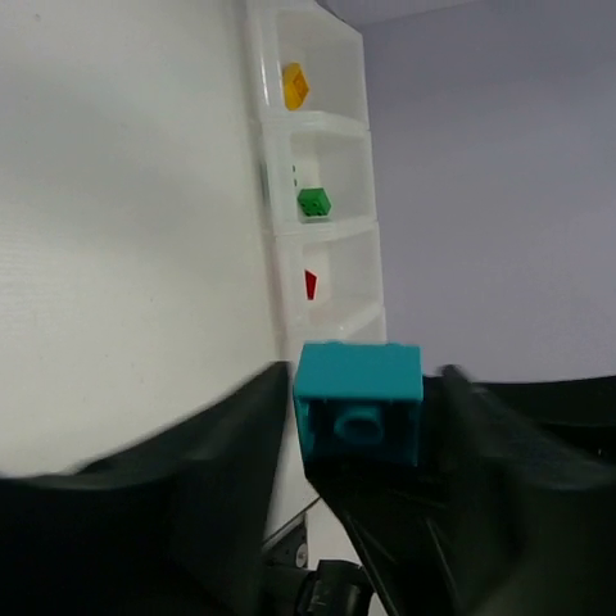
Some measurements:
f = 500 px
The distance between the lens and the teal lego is 12 cm.
